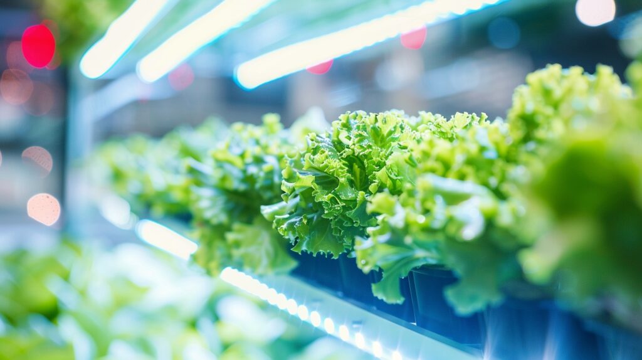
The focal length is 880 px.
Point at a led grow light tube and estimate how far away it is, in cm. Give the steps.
Pixel: (165, 239)
Edges: (136, 224), (194, 252)
Span in the image = sqrt((194 - 136)^2 + (252 - 224)^2) = 64 px
Real span ≈ 11.2 cm
Depth = focal length * real span / span in the image = 880 * 11.2 / 64 = 154.0 cm
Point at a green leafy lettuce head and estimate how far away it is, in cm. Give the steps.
Pixel: (449, 213)
Edges: (400, 301), (483, 115)
Span in the image = sqrt((483 - 400)^2 + (301 - 115)^2) = 204 px
Real span ≈ 16.0 cm
Depth = focal length * real span / span in the image = 880 * 16.0 / 204 = 69.0 cm
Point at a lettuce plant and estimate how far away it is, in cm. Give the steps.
Pixel: (342, 180)
Edges: (288, 239), (404, 115)
Span in the image = sqrt((404 - 288)^2 + (239 - 115)^2) = 170 px
Real span ≈ 16.5 cm
Depth = focal length * real span / span in the image = 880 * 16.5 / 170 = 85.4 cm
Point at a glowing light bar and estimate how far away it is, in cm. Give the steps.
Pixel: (305, 313)
Edges: (221, 271), (402, 359)
Span in the image = sqrt((402 - 221)^2 + (359 - 271)^2) = 201 px
Real span ≈ 22.1 cm
Depth = focal length * real span / span in the image = 880 * 22.1 / 201 = 96.8 cm
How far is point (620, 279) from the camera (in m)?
0.577
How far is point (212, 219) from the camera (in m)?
1.113
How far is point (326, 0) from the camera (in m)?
1.422
